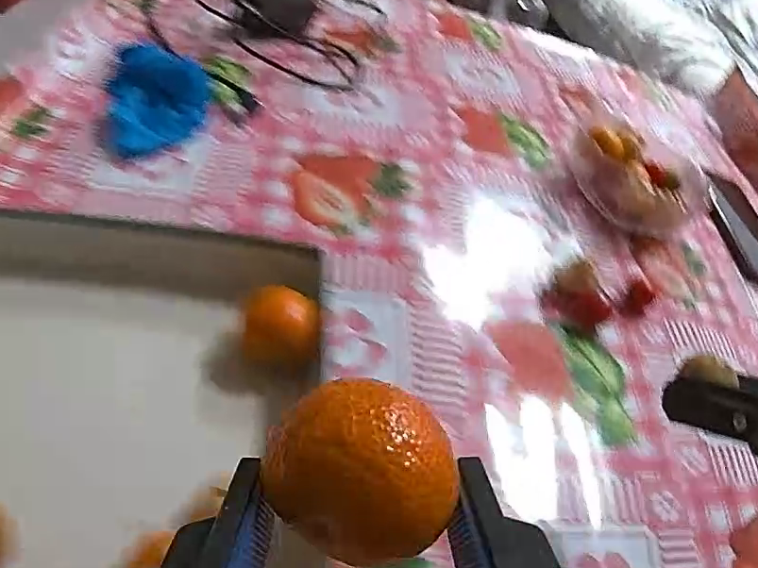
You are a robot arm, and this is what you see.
**Question:** To slide the white tray at (43, 364) toward the centre of the photo, which side of it should I push, left or right?
**Answer:** Left

**Question:** Sliding the white tray at (43, 364) straight sideways out of the frame, which way is the longer trip, left or right?
**Answer:** Right

